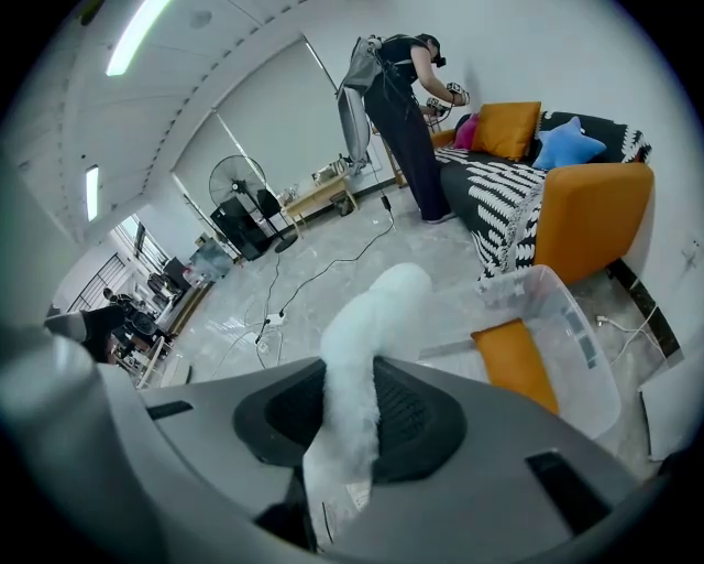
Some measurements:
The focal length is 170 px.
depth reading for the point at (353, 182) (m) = 2.16
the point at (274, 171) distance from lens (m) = 2.20
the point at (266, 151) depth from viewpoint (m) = 1.99
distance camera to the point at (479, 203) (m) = 0.55
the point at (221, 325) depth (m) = 1.49
